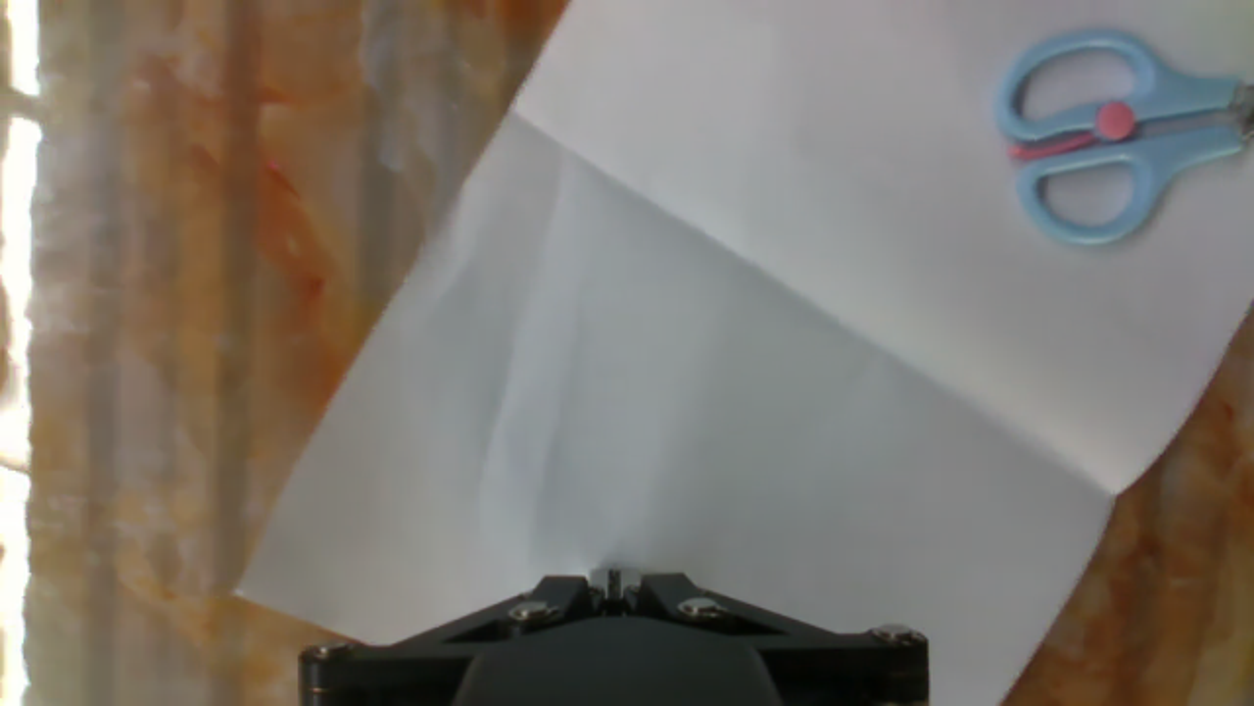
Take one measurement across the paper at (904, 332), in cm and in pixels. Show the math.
Real size: about 23.7 cm
Opposite edges: (412, 277), (1214, 367)
Size in the image = sqrt((1214 - 412)^2 + (367 - 277)^2) = 807 px
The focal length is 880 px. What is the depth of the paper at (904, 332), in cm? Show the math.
Distance = focal length * real size / size in the image = 880 * 23.7 / 807 = 25.8 cm
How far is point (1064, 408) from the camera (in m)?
0.262
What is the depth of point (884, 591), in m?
0.268
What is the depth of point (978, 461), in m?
0.263
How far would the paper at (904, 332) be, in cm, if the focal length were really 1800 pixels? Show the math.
Distance = focal length * real size / size in the image = 1800 * 23.7 / 807 = 52.9 cm
